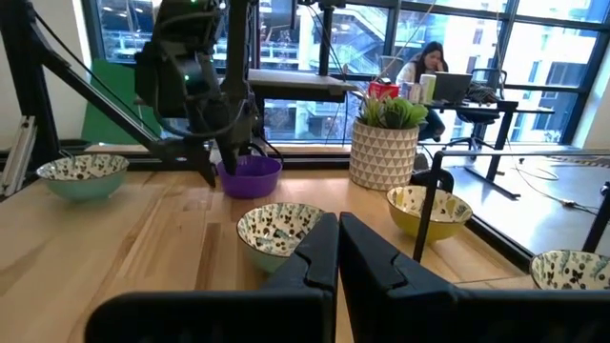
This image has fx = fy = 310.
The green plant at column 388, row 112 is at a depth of 598 mm.
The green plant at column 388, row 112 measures 60 mm across.
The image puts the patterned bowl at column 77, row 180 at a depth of 451 mm.
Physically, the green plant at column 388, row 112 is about 127 mm in length.
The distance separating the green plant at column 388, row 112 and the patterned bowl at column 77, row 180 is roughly 532 mm.
